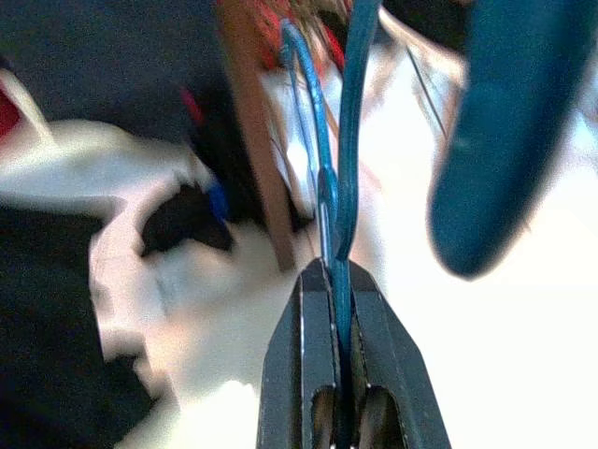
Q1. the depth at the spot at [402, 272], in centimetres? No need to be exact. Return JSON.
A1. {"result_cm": 87}

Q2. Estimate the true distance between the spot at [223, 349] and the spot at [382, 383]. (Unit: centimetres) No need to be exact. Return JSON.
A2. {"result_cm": 81}

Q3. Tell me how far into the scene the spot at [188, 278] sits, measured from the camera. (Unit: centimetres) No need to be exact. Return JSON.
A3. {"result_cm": 92}

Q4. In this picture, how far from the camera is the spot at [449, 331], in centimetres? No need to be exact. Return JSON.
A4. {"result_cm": 78}

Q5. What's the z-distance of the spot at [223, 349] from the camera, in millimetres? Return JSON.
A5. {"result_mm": 821}

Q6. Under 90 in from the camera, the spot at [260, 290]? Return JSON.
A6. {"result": true}

